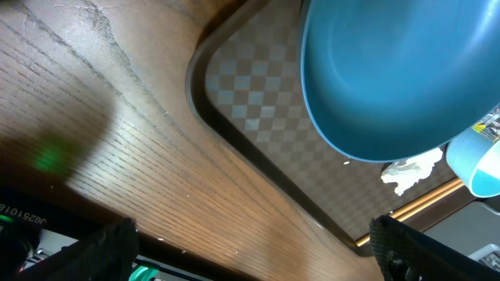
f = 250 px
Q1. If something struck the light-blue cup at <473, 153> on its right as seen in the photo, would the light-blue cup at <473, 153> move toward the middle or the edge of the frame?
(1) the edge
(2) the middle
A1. (2) the middle

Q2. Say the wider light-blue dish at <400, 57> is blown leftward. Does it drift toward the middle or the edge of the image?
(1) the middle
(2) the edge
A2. (1) the middle

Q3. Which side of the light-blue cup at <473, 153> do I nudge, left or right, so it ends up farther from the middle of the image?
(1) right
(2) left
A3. (2) left

